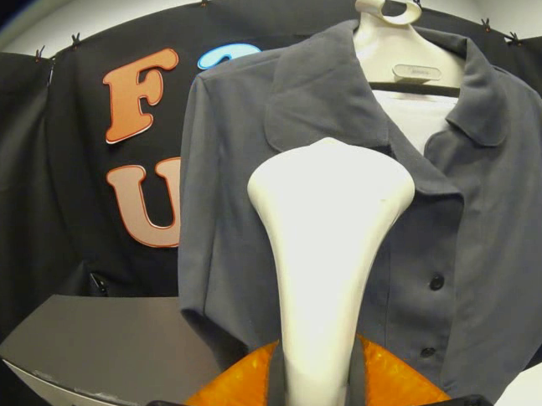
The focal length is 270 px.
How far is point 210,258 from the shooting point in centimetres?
20.1

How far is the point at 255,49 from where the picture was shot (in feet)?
2.76

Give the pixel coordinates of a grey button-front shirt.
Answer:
(494, 236)

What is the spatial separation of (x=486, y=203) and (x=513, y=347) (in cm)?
26.0

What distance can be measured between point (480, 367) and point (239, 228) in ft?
1.23

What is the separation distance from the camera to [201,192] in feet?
0.70

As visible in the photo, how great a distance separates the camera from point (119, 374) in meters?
0.29

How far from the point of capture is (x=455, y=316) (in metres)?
0.21

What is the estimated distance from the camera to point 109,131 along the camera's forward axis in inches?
34.95

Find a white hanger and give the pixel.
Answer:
(394, 43)

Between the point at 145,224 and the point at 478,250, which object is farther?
the point at 145,224

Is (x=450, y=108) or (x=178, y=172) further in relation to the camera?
(x=178, y=172)

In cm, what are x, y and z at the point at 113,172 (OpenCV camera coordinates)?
(-60.6, -14.5, 92.2)

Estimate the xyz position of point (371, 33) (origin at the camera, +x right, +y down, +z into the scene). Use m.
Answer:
(0.096, -0.219, 0.230)

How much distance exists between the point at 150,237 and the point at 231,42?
0.88 meters

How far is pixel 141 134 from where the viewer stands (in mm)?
889

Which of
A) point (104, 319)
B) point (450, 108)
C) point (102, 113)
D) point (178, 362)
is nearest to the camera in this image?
point (450, 108)

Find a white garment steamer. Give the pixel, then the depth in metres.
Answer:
[327, 203], 0.131 metres

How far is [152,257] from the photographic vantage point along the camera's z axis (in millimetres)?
1007

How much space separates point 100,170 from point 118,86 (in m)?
0.38
